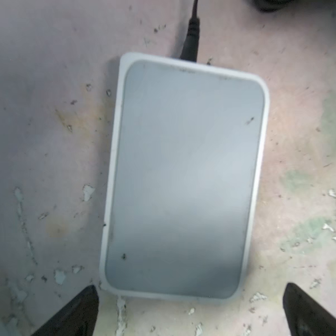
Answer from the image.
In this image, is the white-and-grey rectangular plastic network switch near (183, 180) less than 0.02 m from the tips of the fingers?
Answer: No.
